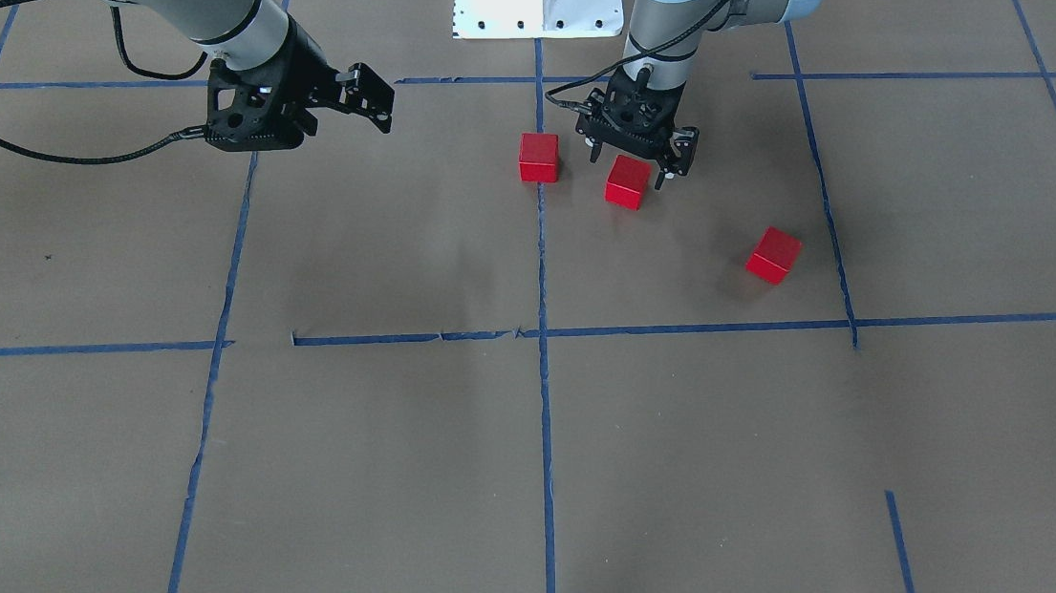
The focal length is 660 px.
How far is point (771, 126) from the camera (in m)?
0.980
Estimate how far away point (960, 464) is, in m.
0.788
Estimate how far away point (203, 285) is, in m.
0.841
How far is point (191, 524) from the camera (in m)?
0.728
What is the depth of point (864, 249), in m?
0.904
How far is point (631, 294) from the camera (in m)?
0.863
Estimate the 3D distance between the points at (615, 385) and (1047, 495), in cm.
52.4
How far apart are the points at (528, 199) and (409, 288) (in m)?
0.203
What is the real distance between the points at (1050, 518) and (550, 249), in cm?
67.5
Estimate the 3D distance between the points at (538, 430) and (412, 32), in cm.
63.6
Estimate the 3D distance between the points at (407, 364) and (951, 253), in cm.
74.2
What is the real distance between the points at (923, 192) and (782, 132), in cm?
21.6
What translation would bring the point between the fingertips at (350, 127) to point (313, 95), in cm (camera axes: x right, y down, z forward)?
-0.2, -1.4, -9.4
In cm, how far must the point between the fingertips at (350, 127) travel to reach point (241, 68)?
18.4
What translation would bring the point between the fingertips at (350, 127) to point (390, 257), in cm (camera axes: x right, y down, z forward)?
1.0, 14.9, 11.9
